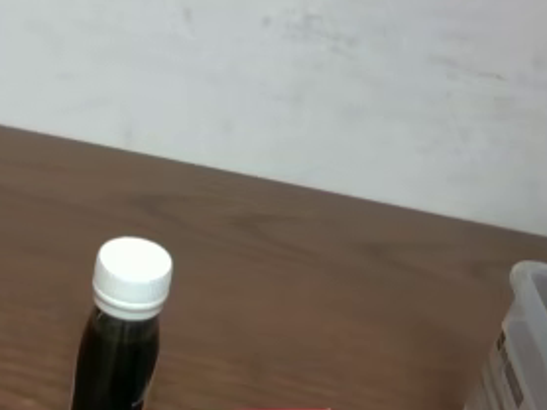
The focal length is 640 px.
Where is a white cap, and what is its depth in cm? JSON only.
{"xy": [136, 263], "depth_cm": 23.9}
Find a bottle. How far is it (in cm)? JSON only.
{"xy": [119, 353], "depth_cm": 25.0}
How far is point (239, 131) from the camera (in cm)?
57.8
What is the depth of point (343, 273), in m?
0.50
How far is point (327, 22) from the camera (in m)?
0.53
